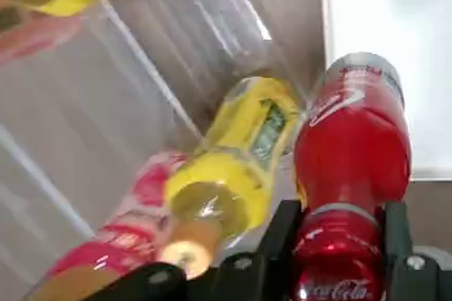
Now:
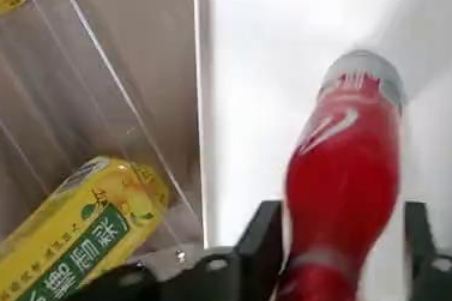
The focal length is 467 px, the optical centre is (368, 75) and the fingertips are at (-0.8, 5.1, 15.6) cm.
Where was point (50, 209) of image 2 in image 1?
[230, 111]
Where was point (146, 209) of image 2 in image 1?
[292, 107]
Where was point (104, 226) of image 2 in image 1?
[275, 116]
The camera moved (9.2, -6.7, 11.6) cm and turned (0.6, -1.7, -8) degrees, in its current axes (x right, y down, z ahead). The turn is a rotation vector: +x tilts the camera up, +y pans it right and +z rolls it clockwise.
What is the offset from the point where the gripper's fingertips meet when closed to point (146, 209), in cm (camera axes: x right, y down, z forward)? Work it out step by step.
Match in image 1: (292, 107)
Lens distortion: small
With the camera's turn undone = (292, 107) rotated by (-0.6, 1.7, 8) degrees = (302, 102)
Parallax in x = 302 - 146 = 156 px
Pixels from centre = 302 - 368 = -66 px
Depth = (focal length × move right - pixels from centre × move ahead) / parallax = (467 × 9.2 - (-66) × 11.6) / 156 = (4296.4 - (-765.6)) / 156 = 5062 / 156 = 32.4 cm
Right of the camera ≈ -15.6 cm
Down from the camera ≈ 9.4 cm
From the fingertips = (right, down, depth) - fingertips = (-15.6, 9.4, 32.4) - (-0.8, 5.1, 15.6) = (-14.8, 4.3, 16.8) cm
Between the fingers? no
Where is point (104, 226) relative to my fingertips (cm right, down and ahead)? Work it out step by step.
Match in image 1: (275, 116)
Lens distortion: small
With the camera's turn undone = (275, 116) rotated by (-0.6, 1.7, 8) degrees = (284, 108)
Parallax in x = 284 - 104 = 180 px
Pixels from centre = 284 - 368 = -84 px
Depth = (focal length × move right - pixels from centre × move ahead) / parallax = (467 × 9.2 - (-84) × 11.6) / 180 = (4296.4 - (-974.4)) / 180 = 5270.8 / 180 = 29.3 cm
Right of the camera ≈ -16.8 cm
Down from the camera ≈ 9.6 cm
From the fingertips = (right, down, depth) - fingertips = (-16.8, 9.6, 29.3) - (-0.8, 5.1, 15.6) = (-16.0, 4.5, 13.7) cm
Between the fingers? no
